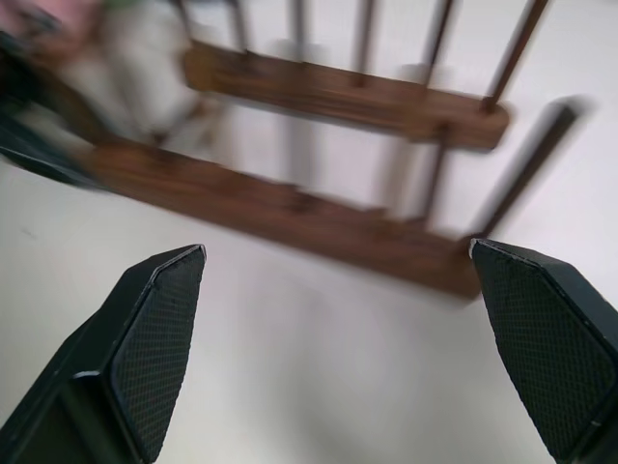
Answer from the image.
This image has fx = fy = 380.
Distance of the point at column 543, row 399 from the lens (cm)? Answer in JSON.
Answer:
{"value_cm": 7.2}
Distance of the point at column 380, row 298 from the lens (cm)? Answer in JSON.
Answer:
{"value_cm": 17.7}
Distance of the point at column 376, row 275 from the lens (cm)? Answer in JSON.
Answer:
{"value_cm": 18.6}
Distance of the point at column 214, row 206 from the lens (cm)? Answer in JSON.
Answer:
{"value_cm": 19.8}
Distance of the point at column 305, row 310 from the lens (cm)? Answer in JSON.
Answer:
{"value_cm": 17.3}
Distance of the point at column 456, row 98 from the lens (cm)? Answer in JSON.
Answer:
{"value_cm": 25.0}
